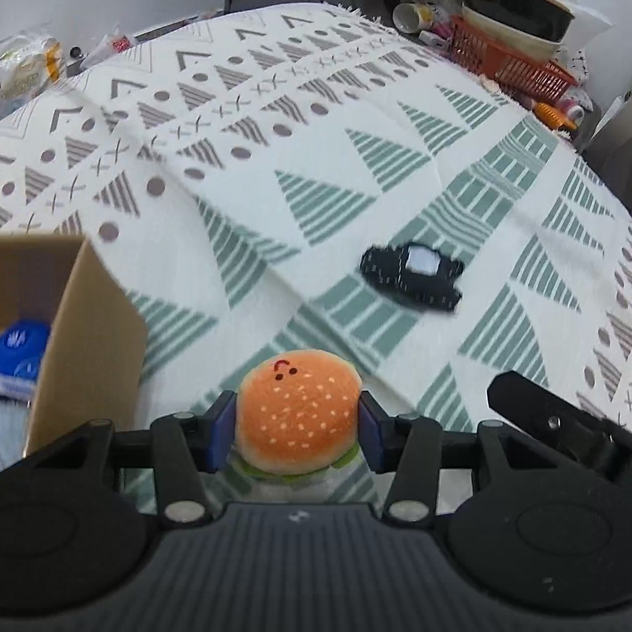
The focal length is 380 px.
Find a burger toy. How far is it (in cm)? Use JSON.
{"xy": [296, 407], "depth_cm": 13.4}
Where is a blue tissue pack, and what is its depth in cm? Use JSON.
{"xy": [8, 365], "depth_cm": 15.6}
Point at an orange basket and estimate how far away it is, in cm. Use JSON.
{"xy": [474, 50], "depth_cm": 39.6}
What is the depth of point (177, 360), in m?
0.210
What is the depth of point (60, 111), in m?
0.297
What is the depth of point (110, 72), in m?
0.334
